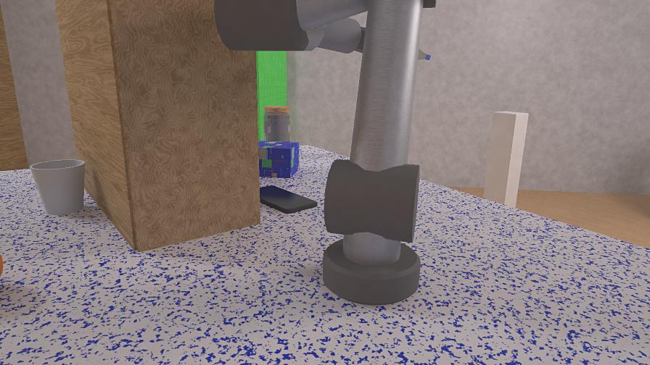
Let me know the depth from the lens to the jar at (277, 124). about 110.2 centimetres
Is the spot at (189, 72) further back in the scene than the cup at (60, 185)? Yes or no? no
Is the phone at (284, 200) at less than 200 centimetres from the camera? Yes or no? yes
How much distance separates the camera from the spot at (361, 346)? about 35.6 centimetres
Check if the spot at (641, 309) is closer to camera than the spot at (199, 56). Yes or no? yes
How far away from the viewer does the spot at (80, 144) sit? about 76.7 centimetres
